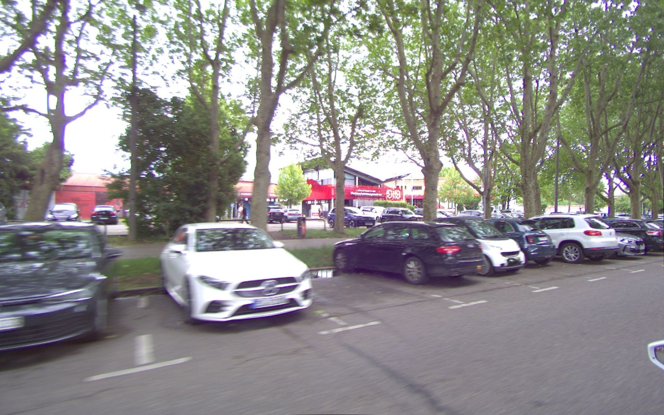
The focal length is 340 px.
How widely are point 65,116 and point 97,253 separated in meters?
12.9

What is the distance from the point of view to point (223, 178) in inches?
644

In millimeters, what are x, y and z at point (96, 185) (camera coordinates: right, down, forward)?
(-24169, -2419, 34573)

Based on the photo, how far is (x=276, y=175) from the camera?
134ft

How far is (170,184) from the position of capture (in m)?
14.9

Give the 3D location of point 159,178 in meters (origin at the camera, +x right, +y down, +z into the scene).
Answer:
(-7.53, -1.29, 14.70)

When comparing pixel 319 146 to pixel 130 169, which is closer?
pixel 130 169

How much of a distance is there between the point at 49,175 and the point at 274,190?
2795 cm

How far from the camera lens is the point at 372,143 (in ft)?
94.9

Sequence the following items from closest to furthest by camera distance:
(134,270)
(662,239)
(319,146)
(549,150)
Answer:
(134,270), (662,239), (319,146), (549,150)

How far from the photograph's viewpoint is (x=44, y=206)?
13.4 m

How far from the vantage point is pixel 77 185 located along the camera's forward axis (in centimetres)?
3378

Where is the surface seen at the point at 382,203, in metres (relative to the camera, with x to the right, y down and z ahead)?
(6.60, -0.85, 47.11)

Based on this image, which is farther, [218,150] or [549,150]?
[549,150]

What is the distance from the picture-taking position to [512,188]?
6452cm

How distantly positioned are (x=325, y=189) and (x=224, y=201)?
31.3 meters

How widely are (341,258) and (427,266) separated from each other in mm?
3257

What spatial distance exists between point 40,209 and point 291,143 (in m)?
16.0

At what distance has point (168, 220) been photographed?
17.2 m

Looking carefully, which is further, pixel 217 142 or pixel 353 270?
pixel 217 142

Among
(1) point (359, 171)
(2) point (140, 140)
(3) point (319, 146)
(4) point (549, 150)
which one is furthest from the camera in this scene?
(1) point (359, 171)

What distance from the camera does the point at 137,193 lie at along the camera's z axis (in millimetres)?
15164

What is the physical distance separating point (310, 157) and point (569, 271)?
66.3ft
